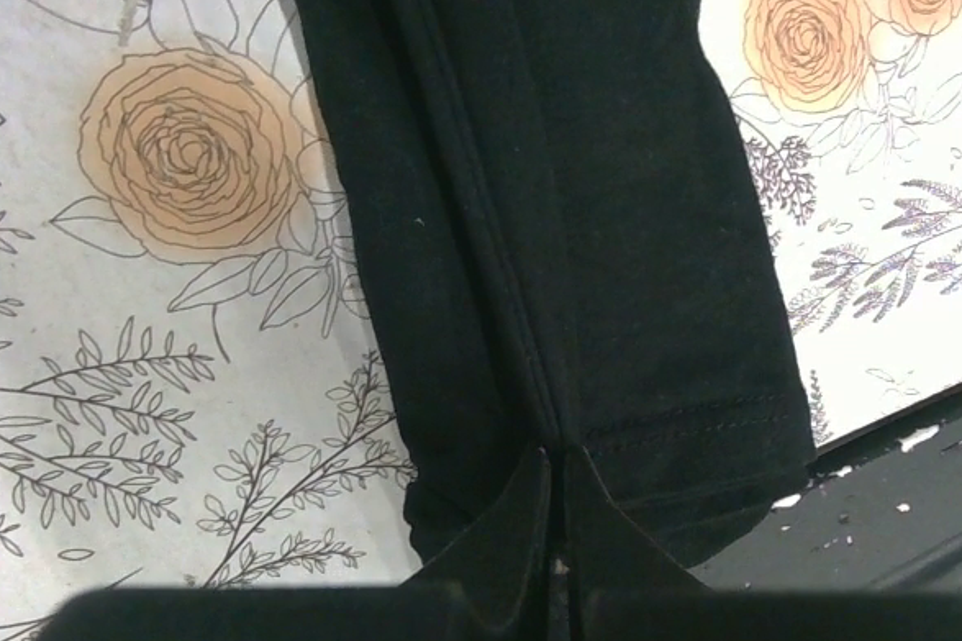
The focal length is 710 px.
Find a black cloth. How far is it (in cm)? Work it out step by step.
Location: (561, 233)
Edges: (365, 294), (757, 208)
Size in pixels = √((757 − 365)² + (294 − 208)²) = 401 px
True size ≈ 9.9 cm
Distance from the camera = focal length × true size ÷ size in pixels = 710 × 9.9 ÷ 401 = 17.5 cm
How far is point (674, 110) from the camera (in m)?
0.169
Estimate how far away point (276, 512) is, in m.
0.152
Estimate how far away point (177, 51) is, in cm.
13.3
